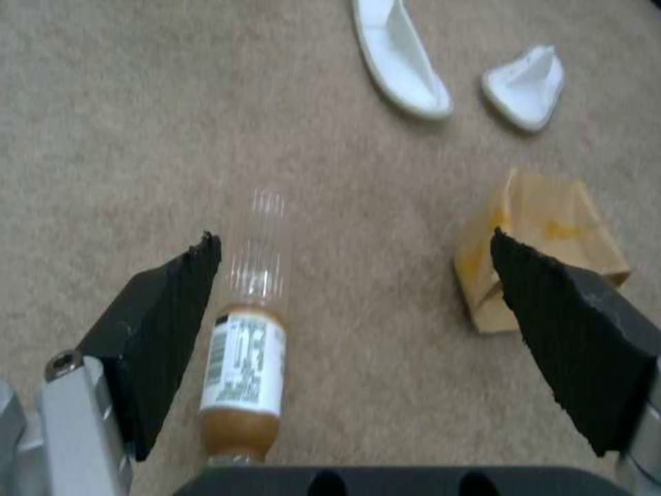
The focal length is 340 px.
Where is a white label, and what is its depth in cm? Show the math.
Location: (244, 376)
Opposite edges: (208, 360), (284, 366)
Apparent size = √((284 − 208)² + (366 − 360)²) = 76 px
Actual size ≈ 5.0 cm
Distance = focal length × actual size ÷ apparent size = 340 × 5.0 ÷ 76 = 22.4 cm
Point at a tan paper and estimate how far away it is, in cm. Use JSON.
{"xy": [549, 214], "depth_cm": 33.9}
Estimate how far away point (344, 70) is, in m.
0.45
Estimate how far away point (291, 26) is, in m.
0.46
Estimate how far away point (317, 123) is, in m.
0.40
